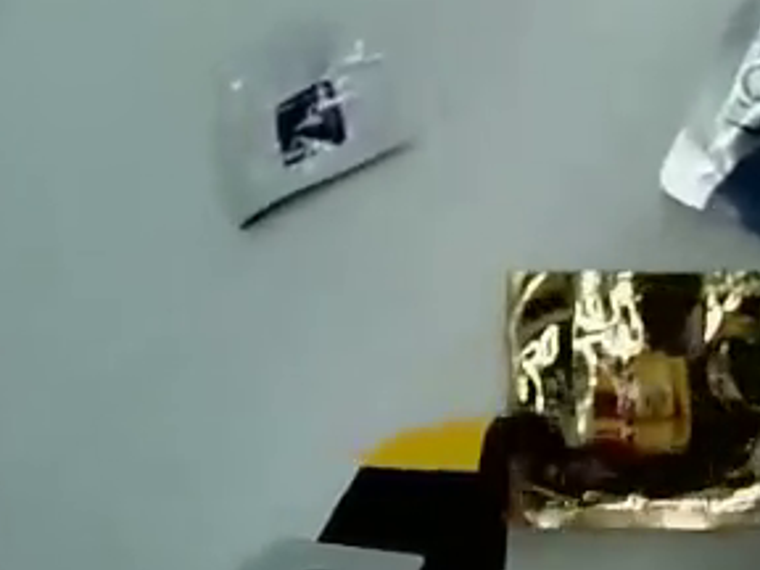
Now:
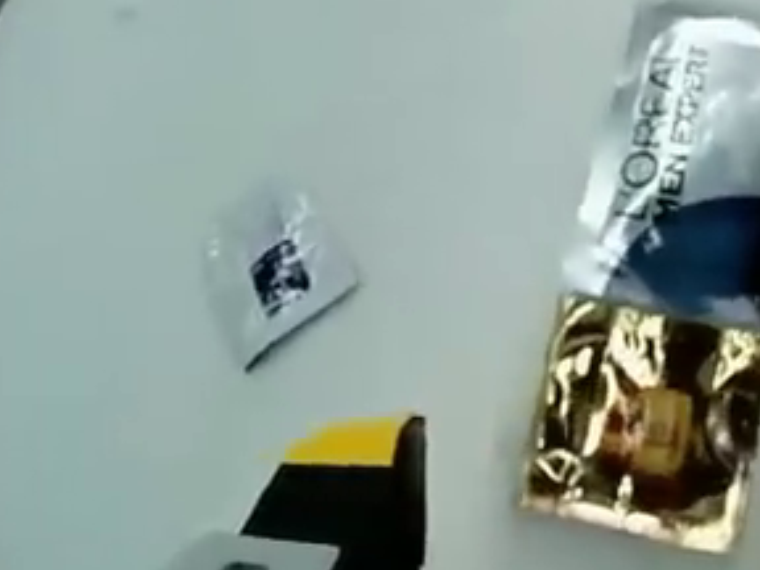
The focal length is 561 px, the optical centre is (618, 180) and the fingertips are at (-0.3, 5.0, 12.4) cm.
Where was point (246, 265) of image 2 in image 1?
[271, 103]
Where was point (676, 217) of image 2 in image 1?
out of view
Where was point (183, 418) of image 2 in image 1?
[158, 272]
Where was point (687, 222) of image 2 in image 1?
out of view
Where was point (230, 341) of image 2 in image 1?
[230, 192]
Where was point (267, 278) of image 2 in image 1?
[294, 122]
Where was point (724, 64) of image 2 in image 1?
out of view
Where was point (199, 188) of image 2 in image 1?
[234, 16]
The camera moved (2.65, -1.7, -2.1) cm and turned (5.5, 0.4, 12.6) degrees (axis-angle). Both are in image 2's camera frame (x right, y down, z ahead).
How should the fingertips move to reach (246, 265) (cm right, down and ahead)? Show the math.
In image 1: (271, 103)
Lens distortion: too large to triangulate
Estimated depth ≈ 17.3 cm
Right of the camera ≈ -13.9 cm
Down from the camera ≈ 3.1 cm
Offset = (right, down, depth) - fingertips = (-13.9, 3.1, 17.3) - (-0.3, 5.0, 12.4) = (-13.6, -1.9, 4.9) cm
Between the fingers? no
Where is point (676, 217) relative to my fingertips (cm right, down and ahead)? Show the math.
In image 1: out of view, so can't triangulate
Estimated depth ≈ 16.4 cm
Right of the camera = (x - centre x) × depth / focal length = (676 - 618) × 16.4 / 561 = 1.7 cm
Down from the camera = (y - centre y) × depth / focal length = (217 - 180) × 16.4 / 561 = 1.1 cm
Offset = (right, down, depth) - fingertips = (1.7, 1.1, 16.4) - (-0.3, 5.0, 12.4) = (2.0, -3.9, 4.0) cm
Between the fingers? no
